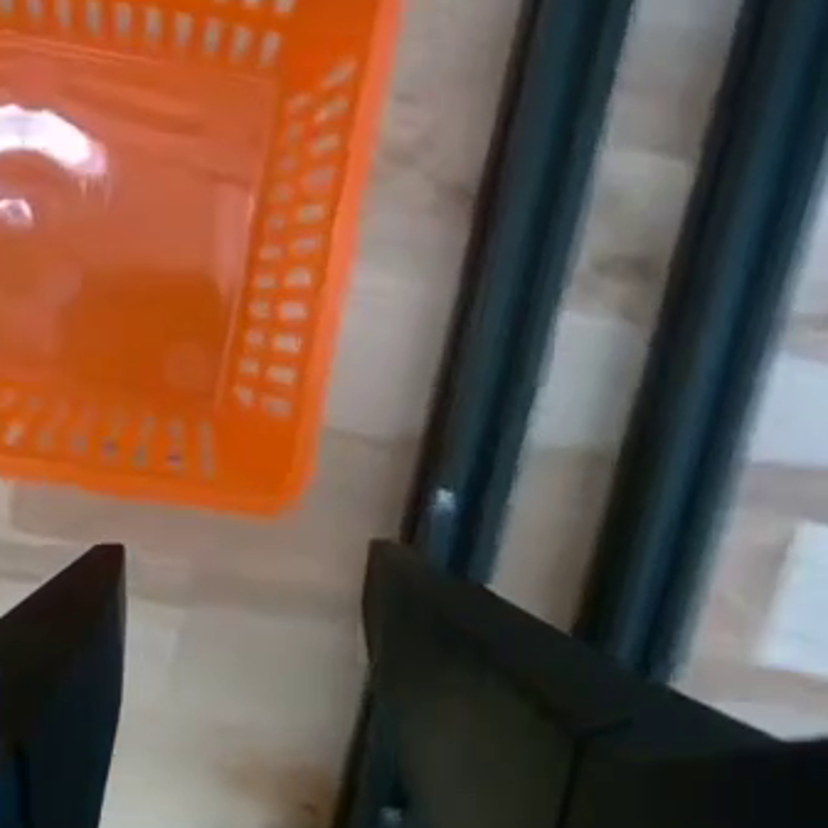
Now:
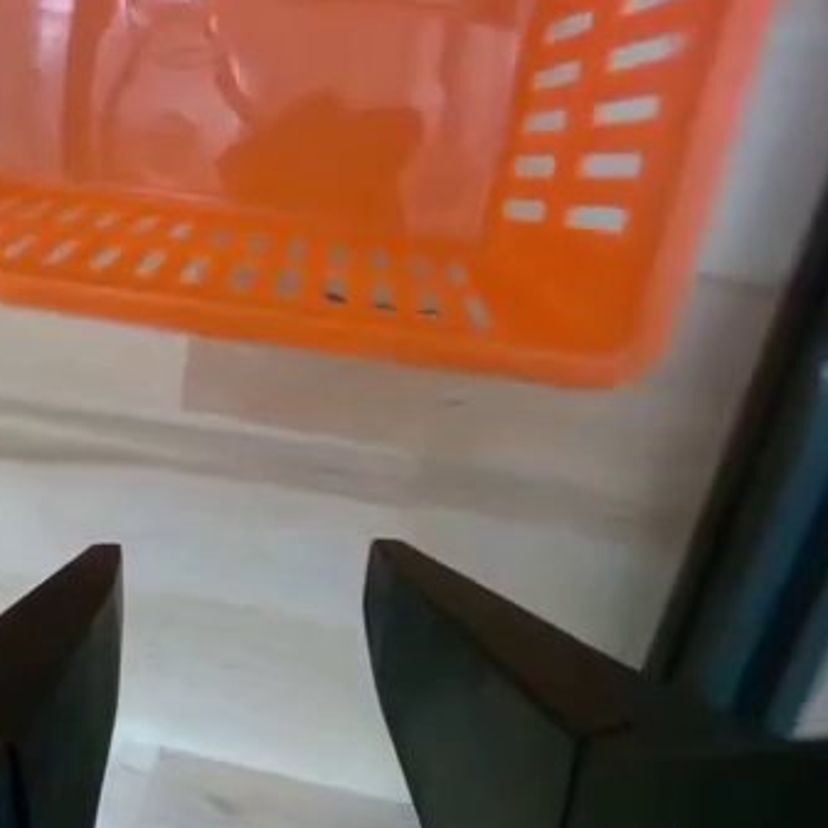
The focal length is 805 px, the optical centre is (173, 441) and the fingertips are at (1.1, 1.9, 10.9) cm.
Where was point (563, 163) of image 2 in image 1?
[266, 338]
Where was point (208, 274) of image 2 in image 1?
[23, 434]
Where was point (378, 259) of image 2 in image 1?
[146, 420]
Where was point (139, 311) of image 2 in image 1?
out of view
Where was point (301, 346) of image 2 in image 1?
[85, 486]
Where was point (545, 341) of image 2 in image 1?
[244, 481]
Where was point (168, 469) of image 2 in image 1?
[3, 579]
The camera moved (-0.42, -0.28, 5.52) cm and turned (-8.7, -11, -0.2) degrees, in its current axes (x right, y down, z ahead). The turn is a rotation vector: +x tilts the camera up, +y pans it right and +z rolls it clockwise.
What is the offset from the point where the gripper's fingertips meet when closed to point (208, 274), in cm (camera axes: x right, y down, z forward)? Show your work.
Same point in image 1: (23, 434)
Lens distortion: small
With the camera's turn undone = (23, 434) rotated by (8.7, 11, 0.2) degrees = (179, 311)
Shift in y = 311 − 274 = 37 px
Pixels from centre = 311 − 441 = -130 px
Depth = (focal length × move down − pixels from centre × move ahead) ÷ shift = (805 × (-0.28) − (-130) × 5.52) ÷ 37 = (-225.4 − (-717.6)) ÷ 37 = 492.2 ÷ 37 = 13.3 cm
Right of the camera = (x − centre x) × depth ÷ focal length = (208 − 173) × 13.3 ÷ 805 = 0.6 cm
Down from the camera = (y − centre y) × depth ÷ focal length = (274 − 441) × 13.3 ÷ 805 = -2.8 cm
From the fingertips = (right, down, depth) − fingertips = (0.6, -2.8, 13.3) − (1.1, 1.9, 10.9) = (-0.5, -4.7, 2.4) cm
Between the fingers? no
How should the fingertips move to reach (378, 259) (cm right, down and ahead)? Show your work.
Same point in image 1: (146, 420)
Lens distortion: small
With the camera's turn undone = (146, 420) rotated by (8.7, 11, 0.2) degrees = (303, 295)
Shift in x = 303 − 378 = -75 px
Pixels from centre = 303 − 173 = 130 px
Depth = (focal length × move right − pixels from centre × move ahead) ÷ shift = (805 × (-0.42) − 130 × 5.52) ÷ (-75) = (-338.1 − 717.6) ÷ (-75) = -1055.7 ÷ (-75) = 14.1 cm
Right of the camera = (x − centre x) × depth ÷ focal length = (378 − 173) × 14.1 ÷ 805 = 3.6 cm
Down from the camera = (y − centre y) × depth ÷ focal length = (259 − 441) × 14.1 ÷ 805 = -3.2 cm
From the fingertips = (right, down, depth) − fingertips = (3.6, -3.2, 14.1) − (1.1, 1.9, 10.9) = (2.5, -5.1, 3.2) cm
Between the fingers? no
